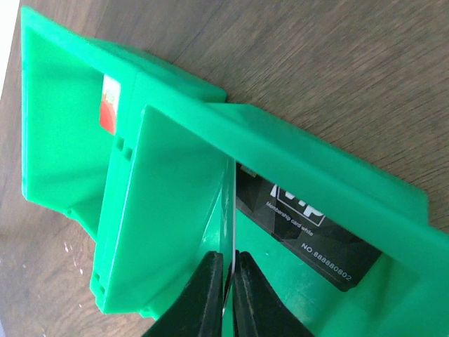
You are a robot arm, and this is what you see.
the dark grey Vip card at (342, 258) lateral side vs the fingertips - right
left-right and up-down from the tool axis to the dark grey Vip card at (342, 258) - 0.056 meters to the right, 0.024 meters down
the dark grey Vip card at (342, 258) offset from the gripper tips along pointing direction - 0.031 meters
